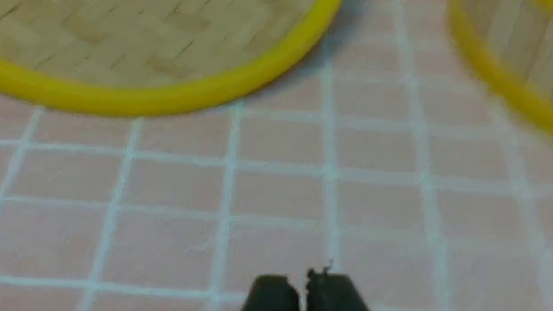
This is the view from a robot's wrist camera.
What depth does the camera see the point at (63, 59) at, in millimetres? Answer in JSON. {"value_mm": 397}
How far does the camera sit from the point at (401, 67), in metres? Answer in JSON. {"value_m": 0.448}
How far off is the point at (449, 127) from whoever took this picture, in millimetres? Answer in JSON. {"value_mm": 412}
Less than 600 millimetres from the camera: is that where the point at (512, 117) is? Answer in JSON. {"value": true}
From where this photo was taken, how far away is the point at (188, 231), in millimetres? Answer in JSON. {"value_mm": 332}
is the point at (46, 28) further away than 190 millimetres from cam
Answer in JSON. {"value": true}
